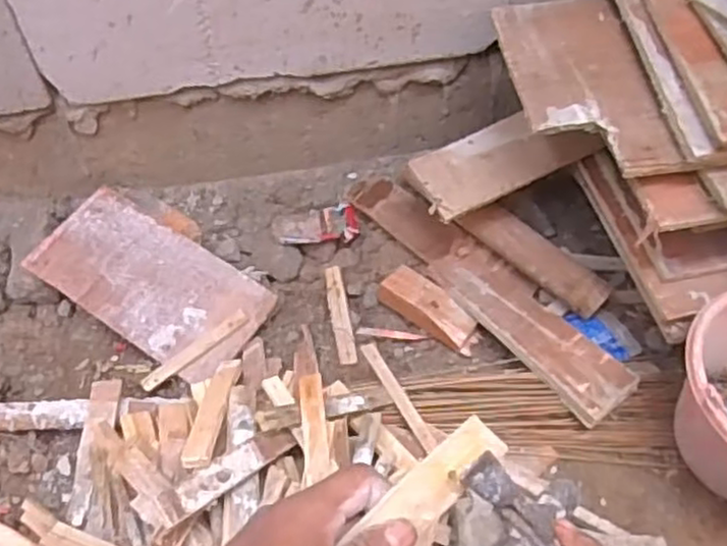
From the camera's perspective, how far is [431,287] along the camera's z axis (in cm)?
101.7

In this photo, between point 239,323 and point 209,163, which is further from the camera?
point 209,163

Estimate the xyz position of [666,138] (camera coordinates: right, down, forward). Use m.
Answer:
(0.341, -0.152, 0.808)

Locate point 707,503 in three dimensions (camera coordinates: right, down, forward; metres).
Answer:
(0.415, 0.278, 0.867)

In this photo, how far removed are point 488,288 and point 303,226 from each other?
295 mm

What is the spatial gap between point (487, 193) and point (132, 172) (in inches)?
21.00

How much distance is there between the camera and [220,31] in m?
0.935

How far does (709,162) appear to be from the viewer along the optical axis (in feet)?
2.557

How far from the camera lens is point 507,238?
1043mm

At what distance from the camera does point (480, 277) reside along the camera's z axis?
40.35 inches

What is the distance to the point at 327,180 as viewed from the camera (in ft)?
3.774

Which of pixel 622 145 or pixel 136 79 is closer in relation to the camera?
pixel 622 145

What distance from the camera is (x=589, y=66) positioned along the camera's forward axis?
888 millimetres

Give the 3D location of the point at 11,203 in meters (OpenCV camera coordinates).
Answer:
(-0.531, -0.105, 1.084)

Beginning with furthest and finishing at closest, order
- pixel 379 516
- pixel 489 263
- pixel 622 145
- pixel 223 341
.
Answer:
pixel 489 263, pixel 223 341, pixel 622 145, pixel 379 516

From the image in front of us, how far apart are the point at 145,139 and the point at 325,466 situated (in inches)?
23.00

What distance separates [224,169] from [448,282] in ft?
1.317

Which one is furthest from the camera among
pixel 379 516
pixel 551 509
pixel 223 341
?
pixel 223 341

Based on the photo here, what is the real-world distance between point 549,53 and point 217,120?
18.81 inches

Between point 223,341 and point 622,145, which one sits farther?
point 223,341

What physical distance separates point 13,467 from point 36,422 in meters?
0.065

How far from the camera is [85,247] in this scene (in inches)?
39.42

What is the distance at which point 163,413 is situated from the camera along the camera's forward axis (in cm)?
82.7
